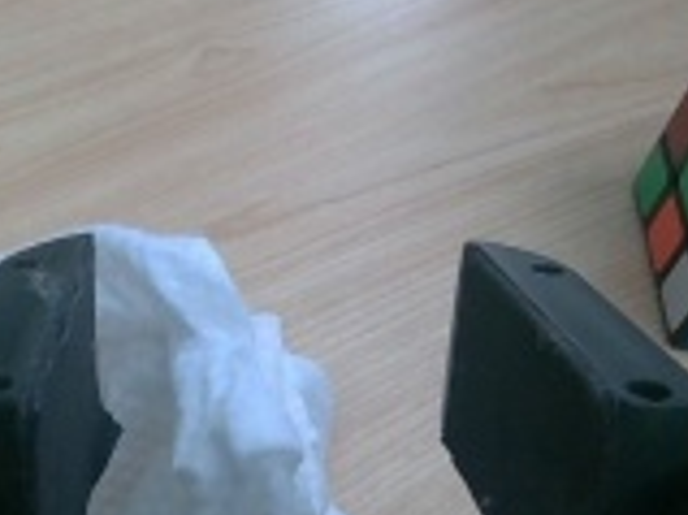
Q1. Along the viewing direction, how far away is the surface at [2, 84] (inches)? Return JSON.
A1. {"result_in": 10.1}

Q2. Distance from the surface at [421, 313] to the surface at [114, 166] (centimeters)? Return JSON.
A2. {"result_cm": 8.8}

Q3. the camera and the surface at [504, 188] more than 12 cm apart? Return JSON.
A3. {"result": true}

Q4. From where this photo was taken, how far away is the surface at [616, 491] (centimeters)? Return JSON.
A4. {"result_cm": 7.8}

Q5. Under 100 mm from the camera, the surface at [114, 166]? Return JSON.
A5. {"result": false}

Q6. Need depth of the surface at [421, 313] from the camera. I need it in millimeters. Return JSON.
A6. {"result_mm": 228}

